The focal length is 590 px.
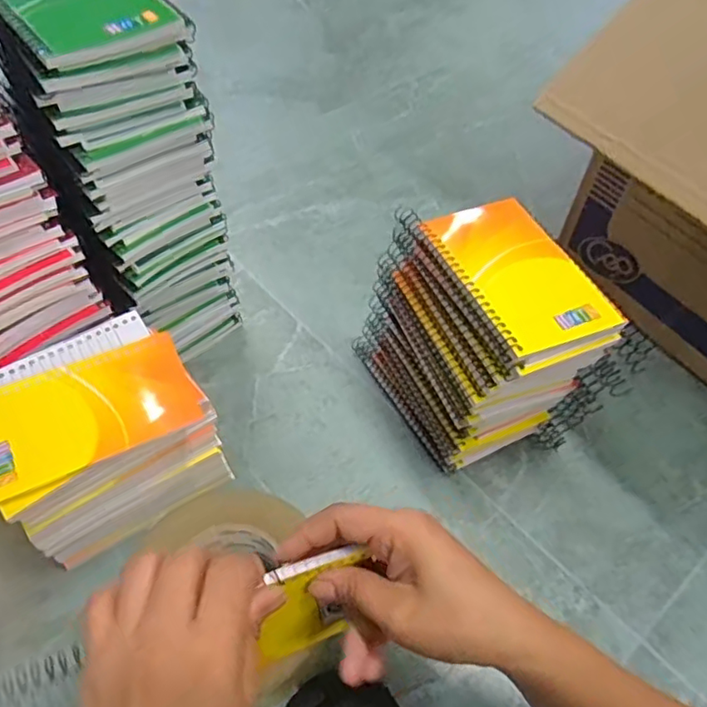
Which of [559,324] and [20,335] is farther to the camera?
[20,335]

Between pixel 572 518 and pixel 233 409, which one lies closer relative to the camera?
pixel 572 518

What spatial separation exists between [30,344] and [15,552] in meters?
0.14

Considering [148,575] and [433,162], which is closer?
[148,575]

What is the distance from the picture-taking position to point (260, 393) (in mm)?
525

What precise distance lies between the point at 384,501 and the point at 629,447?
0.21 metres

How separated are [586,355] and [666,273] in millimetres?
197

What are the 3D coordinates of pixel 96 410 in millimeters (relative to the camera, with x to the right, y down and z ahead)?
(-162, 36, 372)

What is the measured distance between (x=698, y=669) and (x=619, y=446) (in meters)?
0.17

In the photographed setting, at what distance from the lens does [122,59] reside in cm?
34.0

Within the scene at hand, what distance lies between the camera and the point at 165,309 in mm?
493

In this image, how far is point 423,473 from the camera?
1.562 feet

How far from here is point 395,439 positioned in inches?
19.42

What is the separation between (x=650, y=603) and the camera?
1.393 feet

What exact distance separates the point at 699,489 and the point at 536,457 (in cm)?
13.3

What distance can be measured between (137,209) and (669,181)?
1.153 feet

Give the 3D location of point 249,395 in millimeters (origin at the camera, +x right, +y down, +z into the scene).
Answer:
(-92, 37, 523)

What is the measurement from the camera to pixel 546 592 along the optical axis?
0.42m

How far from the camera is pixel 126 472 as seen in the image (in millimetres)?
392

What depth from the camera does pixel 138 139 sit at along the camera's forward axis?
376mm

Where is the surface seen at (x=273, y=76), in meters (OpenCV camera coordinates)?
(-0.119, -0.412, 0.879)

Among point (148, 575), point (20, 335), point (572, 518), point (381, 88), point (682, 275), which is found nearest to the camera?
point (148, 575)

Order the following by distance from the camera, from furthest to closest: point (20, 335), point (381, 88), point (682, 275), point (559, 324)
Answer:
point (381, 88) → point (682, 275) → point (20, 335) → point (559, 324)
